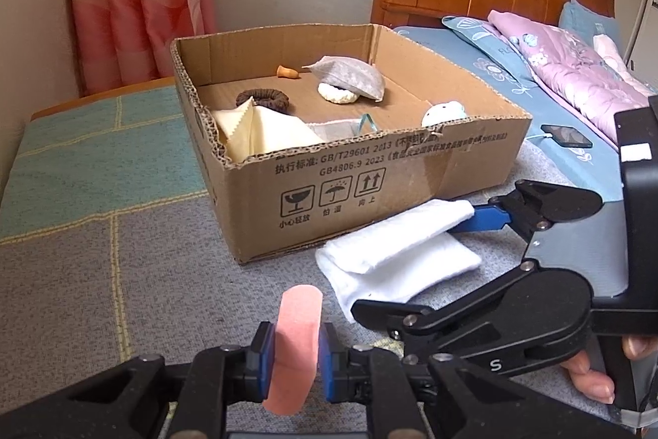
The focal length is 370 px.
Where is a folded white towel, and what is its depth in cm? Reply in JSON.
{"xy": [397, 253], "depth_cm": 20.8}
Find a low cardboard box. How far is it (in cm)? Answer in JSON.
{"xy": [352, 188], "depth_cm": 21.6}
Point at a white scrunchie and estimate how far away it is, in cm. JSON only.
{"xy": [335, 93], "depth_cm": 34.2}
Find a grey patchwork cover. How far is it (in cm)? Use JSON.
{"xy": [103, 268], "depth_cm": 21.8}
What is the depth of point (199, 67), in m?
0.349
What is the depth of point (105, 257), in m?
0.223
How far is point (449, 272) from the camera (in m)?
0.218
